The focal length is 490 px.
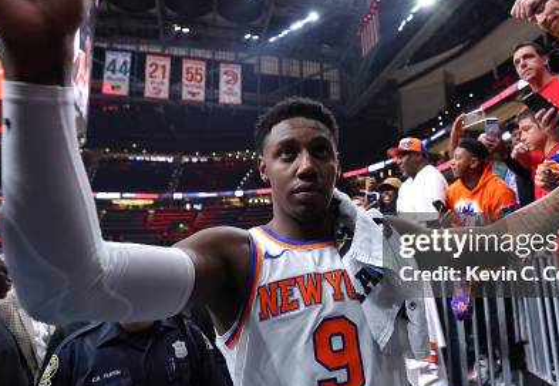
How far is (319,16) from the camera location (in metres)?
18.2

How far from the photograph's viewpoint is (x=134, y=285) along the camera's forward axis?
1138 mm

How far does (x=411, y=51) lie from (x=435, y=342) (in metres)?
12.8

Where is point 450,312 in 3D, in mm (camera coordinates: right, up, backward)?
(1534, -1064, -4385)

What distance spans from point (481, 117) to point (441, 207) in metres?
0.83

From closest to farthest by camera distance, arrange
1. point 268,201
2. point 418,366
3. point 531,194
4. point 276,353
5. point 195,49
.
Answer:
point 276,353 < point 531,194 < point 418,366 < point 195,49 < point 268,201

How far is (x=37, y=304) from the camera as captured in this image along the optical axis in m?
0.95

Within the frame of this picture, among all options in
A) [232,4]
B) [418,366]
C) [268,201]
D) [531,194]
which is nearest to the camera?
[531,194]

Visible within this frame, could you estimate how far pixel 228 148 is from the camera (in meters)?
27.6

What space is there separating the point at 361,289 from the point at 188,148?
26.8m

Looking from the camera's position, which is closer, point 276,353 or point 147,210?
point 276,353

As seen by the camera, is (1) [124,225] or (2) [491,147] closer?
(2) [491,147]

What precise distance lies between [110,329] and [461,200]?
2933mm

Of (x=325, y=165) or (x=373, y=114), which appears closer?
(x=325, y=165)

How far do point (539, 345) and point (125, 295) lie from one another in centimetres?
343

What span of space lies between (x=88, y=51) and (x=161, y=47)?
1293 cm

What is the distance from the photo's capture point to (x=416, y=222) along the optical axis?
78.3 inches

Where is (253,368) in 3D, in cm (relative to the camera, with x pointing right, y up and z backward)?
(-8, -55, -159)

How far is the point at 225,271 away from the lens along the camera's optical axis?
1635 mm

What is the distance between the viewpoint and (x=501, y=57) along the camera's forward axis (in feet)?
49.5

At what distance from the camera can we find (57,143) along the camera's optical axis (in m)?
0.88

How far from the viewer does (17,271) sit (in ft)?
2.90

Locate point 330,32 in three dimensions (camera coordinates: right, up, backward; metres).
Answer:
(2.22, 6.95, -20.45)
